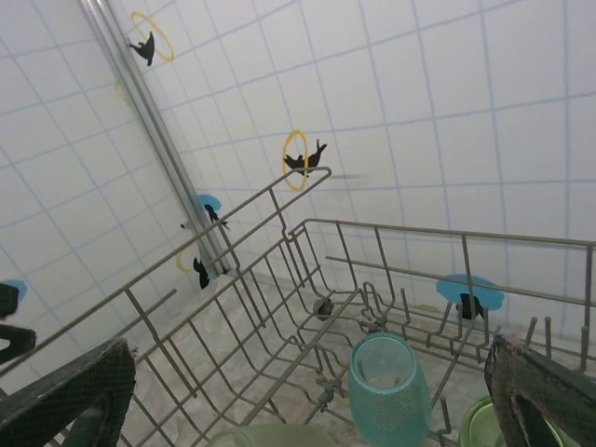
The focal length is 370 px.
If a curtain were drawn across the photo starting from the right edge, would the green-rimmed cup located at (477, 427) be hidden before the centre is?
Yes.

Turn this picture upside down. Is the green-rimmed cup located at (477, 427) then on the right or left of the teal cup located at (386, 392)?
Left.

